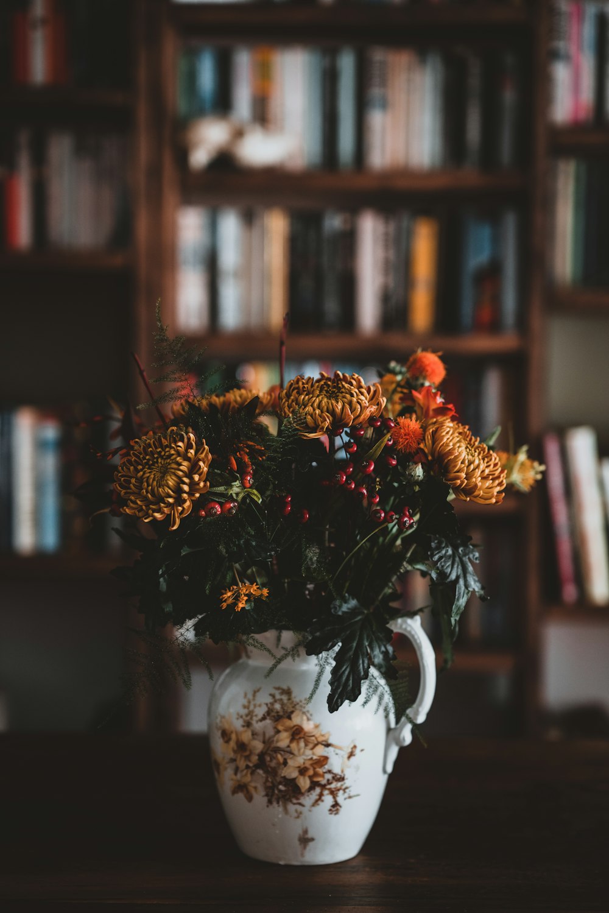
> Grasp planning: width of the white ceramic vase? I need it in mm. Just the number.
158
> Give me the longest visible dimension of the flower bouquet. I need it in mm. Just the number.
417
> Which object is bigger overall: the vase handle or the white ceramic vase?
white ceramic vase
> Compute the real length of the wooden shelf divider at [346, 184]. I need it in mm. Just the number.
485
> I need the actual distance from the white ceramic vase at [304, 754] to the book at [559, 518], not the on-screen one. I need it in mm. Just the number.
835
> Calculate the distance from the flower bouquet at [302, 575] to the vase handle at [424, 688]. I need it in mm. Just the number.
147
